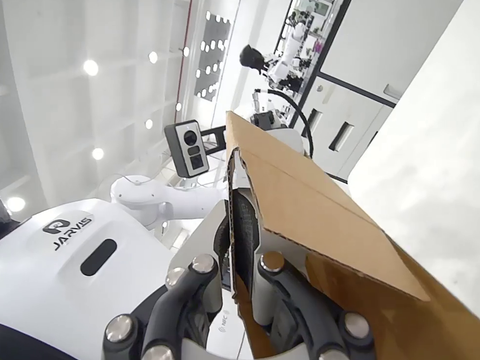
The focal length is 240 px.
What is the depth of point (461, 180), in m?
0.317
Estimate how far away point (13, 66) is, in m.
2.629
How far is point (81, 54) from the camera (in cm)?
344.9
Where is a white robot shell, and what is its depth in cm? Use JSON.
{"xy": [29, 284], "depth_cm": 28.9}
